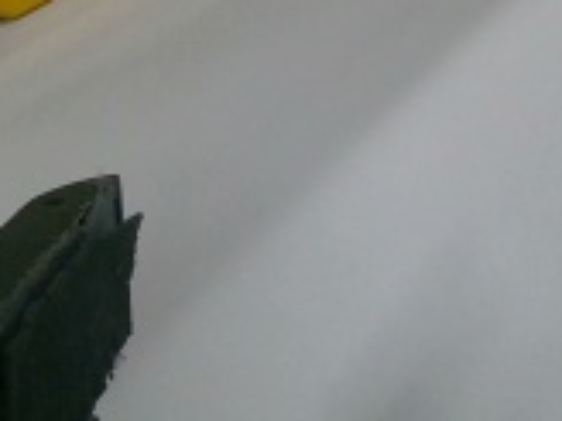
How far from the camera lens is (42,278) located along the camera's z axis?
2.97 inches

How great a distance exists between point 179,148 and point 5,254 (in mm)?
146

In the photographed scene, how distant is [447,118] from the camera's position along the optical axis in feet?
0.772

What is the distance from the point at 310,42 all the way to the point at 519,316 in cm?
11.8

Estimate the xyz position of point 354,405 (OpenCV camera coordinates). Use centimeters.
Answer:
(1.8, 4.5, 17.5)

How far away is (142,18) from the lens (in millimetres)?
258

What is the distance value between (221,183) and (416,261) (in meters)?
0.060

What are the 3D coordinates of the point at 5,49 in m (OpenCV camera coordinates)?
(-0.090, -0.053, 0.245)

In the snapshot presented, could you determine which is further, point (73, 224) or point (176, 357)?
point (176, 357)

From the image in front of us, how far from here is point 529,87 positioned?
24.6cm

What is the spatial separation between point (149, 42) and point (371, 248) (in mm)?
107

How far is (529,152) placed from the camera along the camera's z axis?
0.227 m

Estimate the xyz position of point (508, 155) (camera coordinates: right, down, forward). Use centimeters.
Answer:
(7.1, -1.7, 22.6)

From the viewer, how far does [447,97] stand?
0.241 metres

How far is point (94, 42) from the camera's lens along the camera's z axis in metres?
0.249

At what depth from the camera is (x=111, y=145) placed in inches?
8.72

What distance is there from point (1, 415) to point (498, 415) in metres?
0.134

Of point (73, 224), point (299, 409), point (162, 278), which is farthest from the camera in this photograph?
point (162, 278)

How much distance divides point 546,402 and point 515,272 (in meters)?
0.037

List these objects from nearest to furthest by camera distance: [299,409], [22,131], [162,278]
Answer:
[299,409] < [162,278] < [22,131]

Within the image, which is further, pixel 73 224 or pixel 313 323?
pixel 313 323

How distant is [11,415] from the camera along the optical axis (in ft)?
0.229
